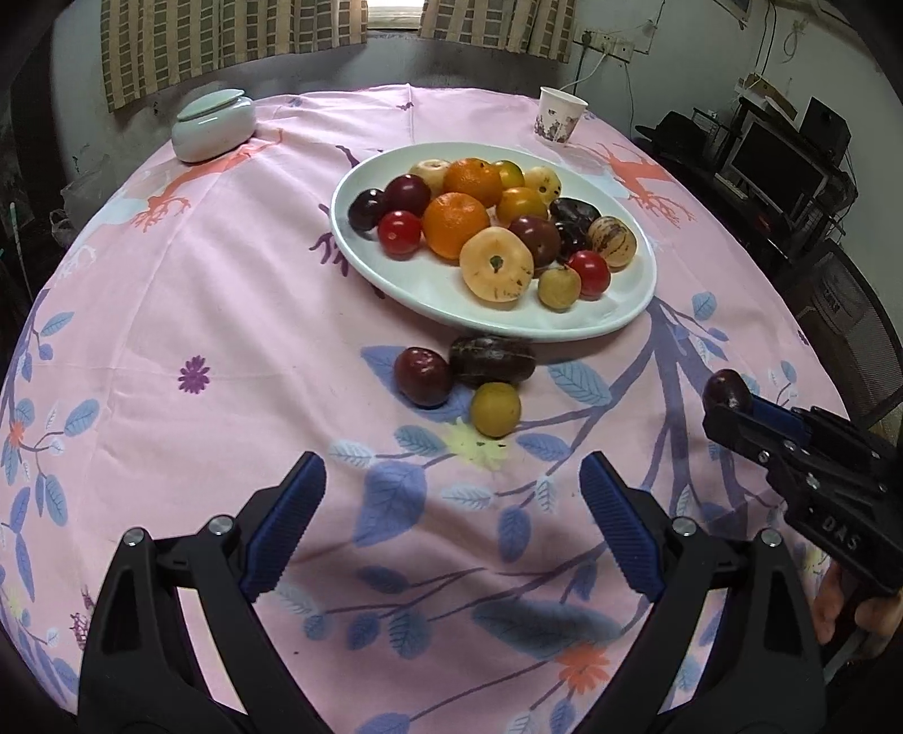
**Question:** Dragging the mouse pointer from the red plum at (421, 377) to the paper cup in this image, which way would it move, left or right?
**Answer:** right

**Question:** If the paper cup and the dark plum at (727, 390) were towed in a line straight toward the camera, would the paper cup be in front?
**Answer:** no

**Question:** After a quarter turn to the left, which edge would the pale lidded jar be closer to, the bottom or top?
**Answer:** bottom

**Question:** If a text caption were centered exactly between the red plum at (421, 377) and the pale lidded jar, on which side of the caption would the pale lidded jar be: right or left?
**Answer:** left

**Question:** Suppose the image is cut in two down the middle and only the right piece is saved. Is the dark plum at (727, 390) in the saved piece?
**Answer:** yes

